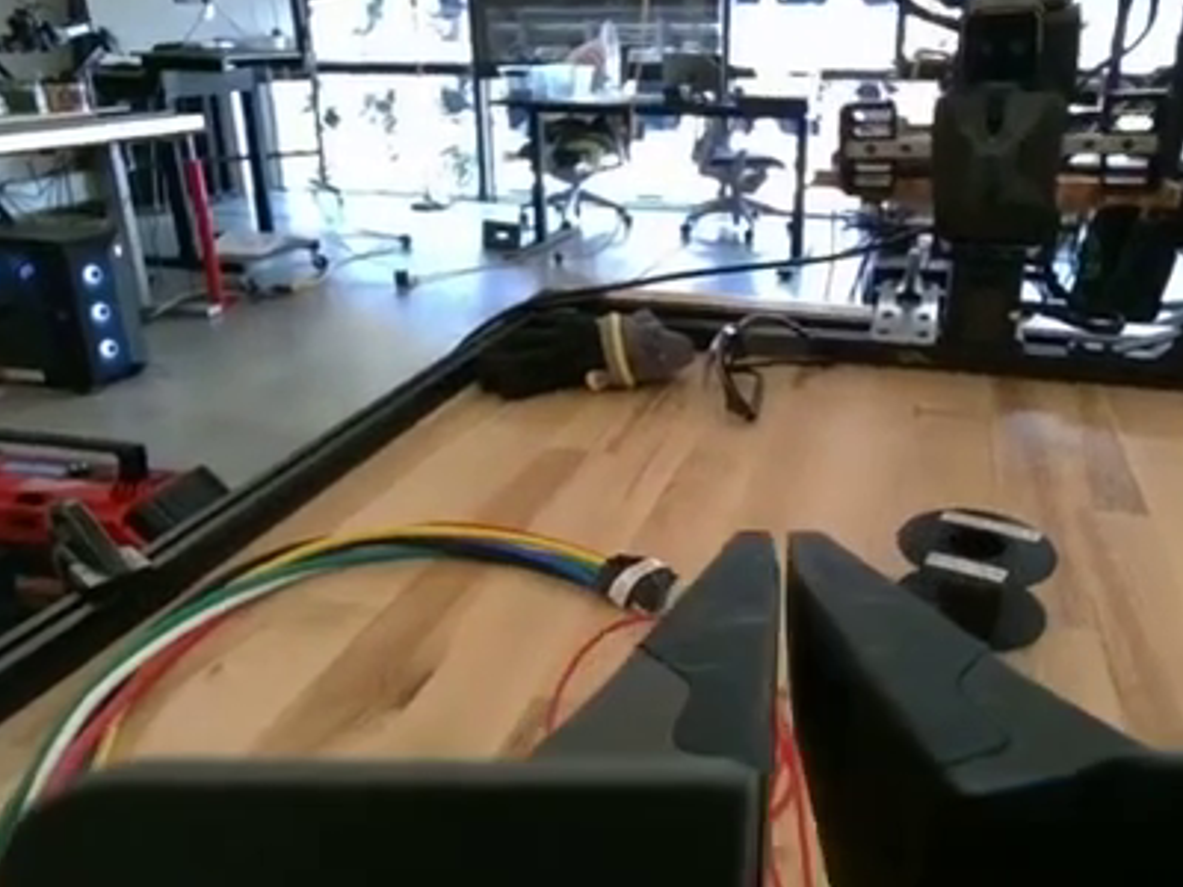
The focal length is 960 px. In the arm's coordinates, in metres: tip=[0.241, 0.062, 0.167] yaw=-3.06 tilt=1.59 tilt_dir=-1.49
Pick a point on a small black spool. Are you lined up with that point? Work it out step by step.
Small black spool: at (983, 557)
Where the gripper would land if lowered vertically: below the picture
Gap right in the picture: about 0.109 m
Gap up in the picture: about 0.275 m
Picture right, in the arm's axes = (cos(yaw), sin(yaw)) = (cos(-3.06), sin(-3.06)) = (-0.997, -0.082)
Picture up, in the arm's axes = (-sin(yaw), cos(yaw)) = (0.082, -0.997)
Move = gap right * picture right + gap up * picture up = 0.109 * (-0.997, -0.082) + 0.275 * (0.082, -0.997) = (-0.086, -0.283) m
Target = tip + move = (0.241, 0.062) + (-0.086, -0.283) = (0.155, -0.221) m
Length of the move = sqrt((-0.086)^2 + (-0.283)^2) = 0.296 m
Lined up (within 0.02 m)? 0.296 >= 0.02, so no
